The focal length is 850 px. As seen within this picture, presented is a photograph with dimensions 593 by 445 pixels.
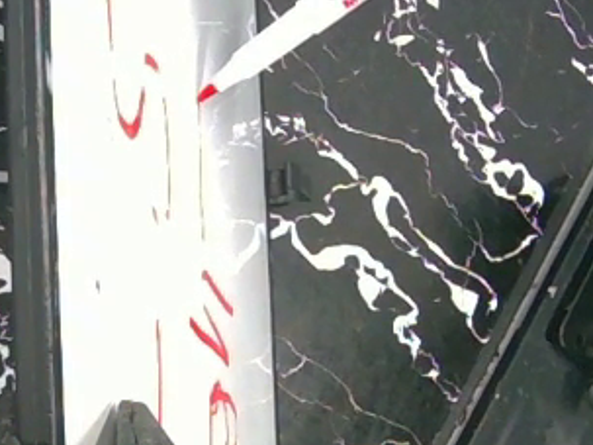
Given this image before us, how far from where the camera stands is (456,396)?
0.48m

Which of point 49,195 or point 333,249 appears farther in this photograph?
point 333,249

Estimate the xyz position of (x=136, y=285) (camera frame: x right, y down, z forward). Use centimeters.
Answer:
(-3.0, 1.2, 16.0)

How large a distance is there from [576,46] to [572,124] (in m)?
0.05

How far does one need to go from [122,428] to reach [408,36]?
40.4 cm

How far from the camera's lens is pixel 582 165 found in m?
0.55

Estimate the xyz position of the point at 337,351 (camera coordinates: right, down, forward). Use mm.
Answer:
(19, 66, 442)

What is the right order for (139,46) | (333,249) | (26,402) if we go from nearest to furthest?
1. (26,402)
2. (139,46)
3. (333,249)

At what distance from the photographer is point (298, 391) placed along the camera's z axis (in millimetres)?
427

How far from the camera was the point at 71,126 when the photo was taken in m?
0.12

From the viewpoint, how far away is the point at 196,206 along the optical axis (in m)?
0.23

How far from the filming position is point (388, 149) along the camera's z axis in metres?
0.48

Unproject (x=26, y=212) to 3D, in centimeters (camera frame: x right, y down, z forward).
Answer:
(-3.7, -0.2, 11.3)

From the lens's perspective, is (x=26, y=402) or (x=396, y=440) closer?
(x=26, y=402)

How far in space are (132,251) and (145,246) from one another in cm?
1.3

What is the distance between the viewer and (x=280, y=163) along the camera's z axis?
1.443 ft

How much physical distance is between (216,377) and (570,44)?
0.39 meters

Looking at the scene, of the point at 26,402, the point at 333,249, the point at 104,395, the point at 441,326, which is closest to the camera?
the point at 26,402

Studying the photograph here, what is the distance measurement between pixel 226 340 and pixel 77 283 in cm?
14.8

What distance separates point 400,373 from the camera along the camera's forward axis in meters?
0.46

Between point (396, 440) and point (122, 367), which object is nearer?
point (122, 367)

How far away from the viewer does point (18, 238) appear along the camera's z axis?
0.370 ft

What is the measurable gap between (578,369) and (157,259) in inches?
15.79
